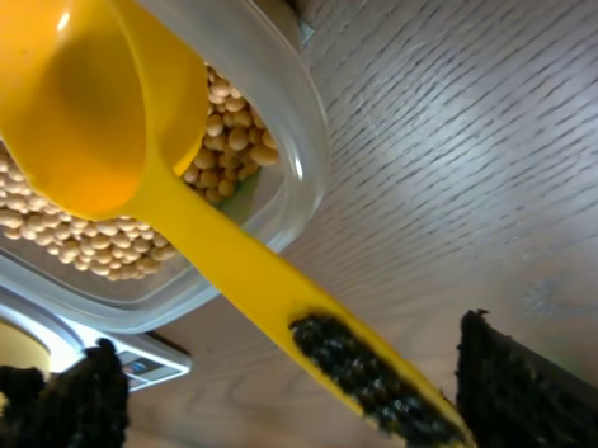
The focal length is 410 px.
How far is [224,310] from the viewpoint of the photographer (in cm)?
29.8

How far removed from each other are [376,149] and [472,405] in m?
0.12

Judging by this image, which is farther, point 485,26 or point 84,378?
point 485,26

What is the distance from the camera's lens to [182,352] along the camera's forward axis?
370 millimetres

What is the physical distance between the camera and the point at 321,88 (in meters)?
0.16

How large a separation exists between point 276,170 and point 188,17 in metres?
0.06

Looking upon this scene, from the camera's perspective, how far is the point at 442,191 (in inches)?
7.13

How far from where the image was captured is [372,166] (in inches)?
7.05

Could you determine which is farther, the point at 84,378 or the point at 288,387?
the point at 288,387

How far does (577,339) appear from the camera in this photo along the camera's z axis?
239mm

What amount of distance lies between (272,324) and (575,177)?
0.471 feet

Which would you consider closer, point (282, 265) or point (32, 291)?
point (282, 265)

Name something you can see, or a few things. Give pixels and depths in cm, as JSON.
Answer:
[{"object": "bright yellow scoop", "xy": [92, 108], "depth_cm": 11.5}]

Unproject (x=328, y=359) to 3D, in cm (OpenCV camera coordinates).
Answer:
(0.5, 2.5, 7.8)

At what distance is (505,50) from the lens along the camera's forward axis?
13.5 cm

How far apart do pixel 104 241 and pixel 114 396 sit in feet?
0.29

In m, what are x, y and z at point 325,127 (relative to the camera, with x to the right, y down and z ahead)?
(0.006, -0.021, 0.091)

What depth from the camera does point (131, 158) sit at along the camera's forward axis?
0.11 m
